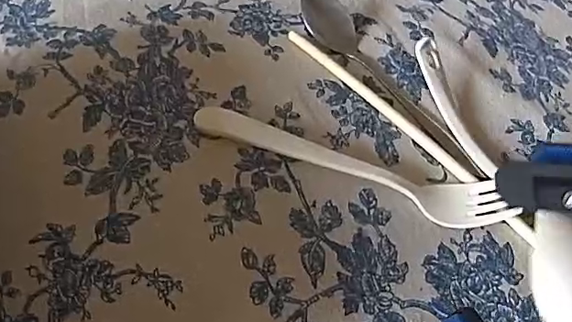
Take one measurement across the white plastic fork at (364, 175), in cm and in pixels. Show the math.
Physical size ≈ 14.3 cm
Edges: (198, 129), (508, 216)
Size in pixels = √((508 - 198)² + (216 - 129)²) = 322 px
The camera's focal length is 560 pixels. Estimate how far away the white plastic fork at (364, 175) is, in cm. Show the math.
Distance from the camera = focal length × physical size / size in pixels = 560 × 14.3 / 322 = 24.9 cm
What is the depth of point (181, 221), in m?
0.225
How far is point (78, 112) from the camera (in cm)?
26.3
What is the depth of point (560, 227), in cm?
19.1
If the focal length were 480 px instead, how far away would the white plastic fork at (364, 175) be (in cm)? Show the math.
Distance from the camera = focal length × physical size / size in pixels = 480 × 14.3 / 322 = 21.3 cm
